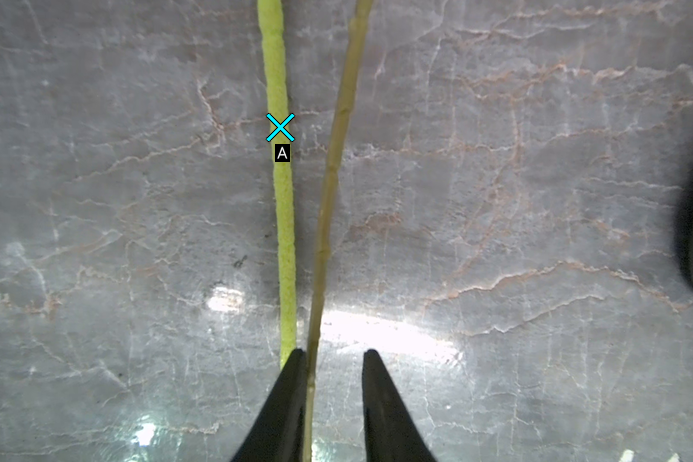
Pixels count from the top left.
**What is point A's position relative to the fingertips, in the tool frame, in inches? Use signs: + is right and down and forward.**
-0.7, -2.6, 1.5

